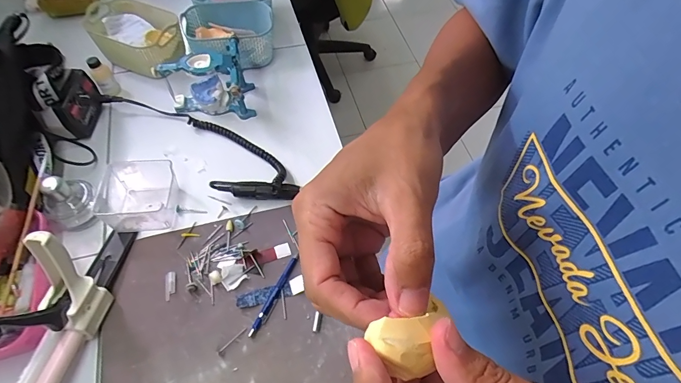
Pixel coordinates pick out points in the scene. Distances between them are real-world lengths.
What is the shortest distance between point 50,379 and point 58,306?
8.3 centimetres

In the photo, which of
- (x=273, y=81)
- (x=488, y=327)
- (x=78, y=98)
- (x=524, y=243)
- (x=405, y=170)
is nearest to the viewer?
(x=405, y=170)

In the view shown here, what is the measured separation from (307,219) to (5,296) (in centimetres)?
56.0

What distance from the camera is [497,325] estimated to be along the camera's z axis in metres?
0.266

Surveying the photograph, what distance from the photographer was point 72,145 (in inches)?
25.84

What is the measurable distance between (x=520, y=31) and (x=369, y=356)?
11.05 inches

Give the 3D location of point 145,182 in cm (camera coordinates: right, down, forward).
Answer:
(-31.6, -1.4, 60.7)

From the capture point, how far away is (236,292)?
20.85 inches

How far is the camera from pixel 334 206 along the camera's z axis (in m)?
0.189

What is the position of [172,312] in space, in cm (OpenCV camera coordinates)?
(-23.0, 16.6, 51.3)

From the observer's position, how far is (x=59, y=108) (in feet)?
1.987

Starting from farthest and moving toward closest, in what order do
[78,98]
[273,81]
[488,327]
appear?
[273,81] > [78,98] > [488,327]

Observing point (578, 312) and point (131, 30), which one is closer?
point (578, 312)

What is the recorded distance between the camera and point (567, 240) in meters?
0.199

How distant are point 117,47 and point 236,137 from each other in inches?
11.94

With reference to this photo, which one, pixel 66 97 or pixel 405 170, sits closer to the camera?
pixel 405 170

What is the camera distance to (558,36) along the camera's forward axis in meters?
0.212

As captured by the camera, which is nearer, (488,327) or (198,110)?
(488,327)

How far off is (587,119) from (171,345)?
20.27 inches

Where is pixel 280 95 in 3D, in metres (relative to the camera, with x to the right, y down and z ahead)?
(-0.118, -0.188, 0.737)

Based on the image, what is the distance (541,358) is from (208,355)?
40.5cm

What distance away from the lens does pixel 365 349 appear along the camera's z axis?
0.143 metres

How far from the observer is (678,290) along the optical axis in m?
0.143
